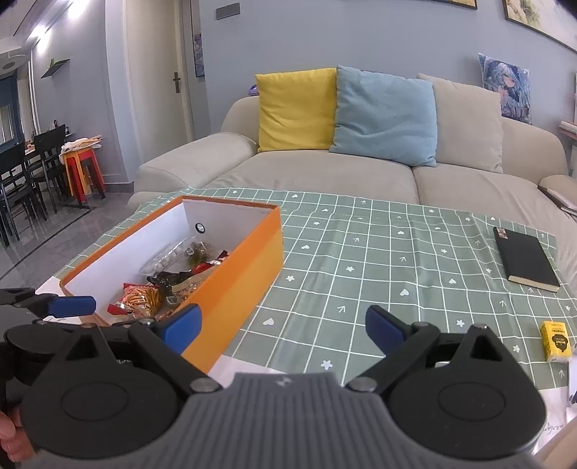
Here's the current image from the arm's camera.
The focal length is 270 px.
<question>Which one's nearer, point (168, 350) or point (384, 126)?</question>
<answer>The closer one is point (168, 350).</answer>
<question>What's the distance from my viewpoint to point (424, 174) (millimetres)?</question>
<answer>About 854 millimetres.</answer>
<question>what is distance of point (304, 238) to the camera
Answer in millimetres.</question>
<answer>About 565 millimetres from the camera.</answer>
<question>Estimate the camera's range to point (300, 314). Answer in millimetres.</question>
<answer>The depth is 385 millimetres.</answer>
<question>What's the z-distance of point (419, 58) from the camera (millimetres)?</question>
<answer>1032 millimetres, roughly.</answer>
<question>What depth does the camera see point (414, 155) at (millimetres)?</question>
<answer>925 millimetres from the camera.</answer>
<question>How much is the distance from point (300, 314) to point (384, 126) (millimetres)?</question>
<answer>Looks like 889 millimetres.</answer>
